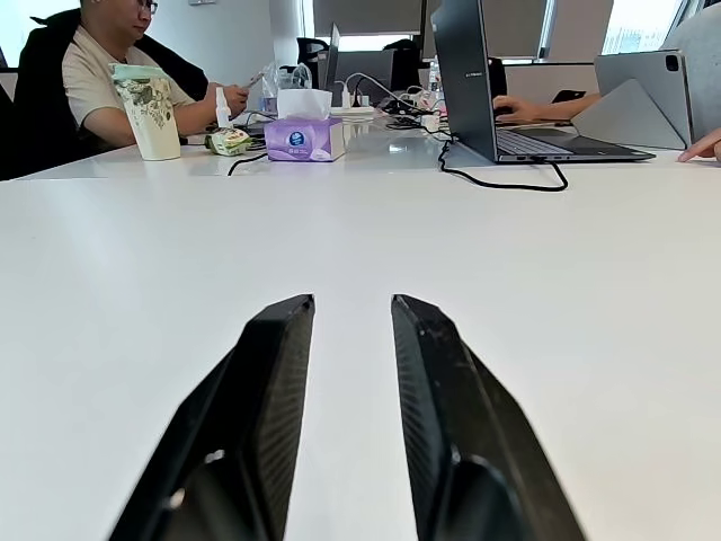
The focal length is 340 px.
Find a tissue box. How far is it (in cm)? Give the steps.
Position in the image: (291, 140)
Edge pixels: (266, 141), (344, 139)
Size in the image = sqrt((344 - 266)**2 + (141 - 139)**2) = 78 px
Actual size ~ 14.3 cm
Distance from the camera = focal length * actual size / size in the image = 340 * 14.3 / 78 = 62.3 cm
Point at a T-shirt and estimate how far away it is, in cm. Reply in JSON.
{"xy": [86, 62], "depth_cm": 86.3}
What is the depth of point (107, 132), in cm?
83.6
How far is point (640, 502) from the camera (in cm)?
11.1
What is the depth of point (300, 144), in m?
0.60
